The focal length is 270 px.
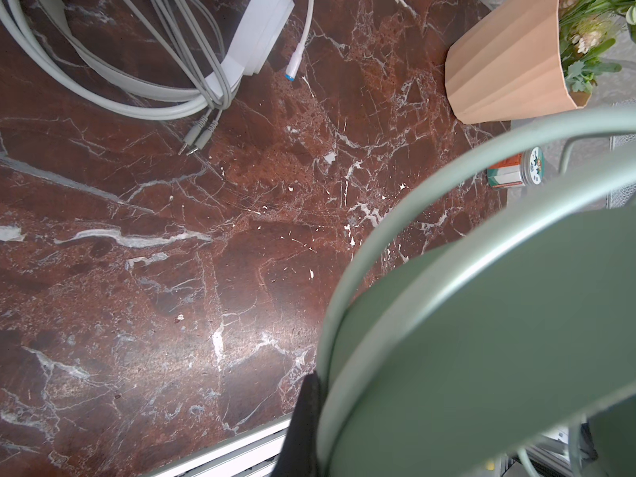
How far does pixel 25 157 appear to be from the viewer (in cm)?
22.9

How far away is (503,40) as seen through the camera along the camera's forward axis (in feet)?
1.32

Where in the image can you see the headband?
(525,330)

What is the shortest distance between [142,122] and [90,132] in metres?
0.04

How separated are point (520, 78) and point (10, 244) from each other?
25.01 inches

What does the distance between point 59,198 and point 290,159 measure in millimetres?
229

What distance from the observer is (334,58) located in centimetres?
37.9

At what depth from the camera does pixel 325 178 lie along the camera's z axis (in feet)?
1.26

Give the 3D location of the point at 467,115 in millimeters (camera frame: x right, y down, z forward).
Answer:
(294, -225, 513)

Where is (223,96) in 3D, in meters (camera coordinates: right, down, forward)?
(-0.089, -0.126, 0.256)

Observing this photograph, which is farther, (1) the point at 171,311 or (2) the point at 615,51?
(2) the point at 615,51

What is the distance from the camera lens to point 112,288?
26.4cm

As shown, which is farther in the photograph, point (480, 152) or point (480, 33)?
point (480, 33)

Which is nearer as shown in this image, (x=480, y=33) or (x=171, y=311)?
(x=171, y=311)

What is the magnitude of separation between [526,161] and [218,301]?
64.6cm

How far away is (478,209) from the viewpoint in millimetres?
606

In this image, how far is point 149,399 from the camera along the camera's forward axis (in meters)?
0.28

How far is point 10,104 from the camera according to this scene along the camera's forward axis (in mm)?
223
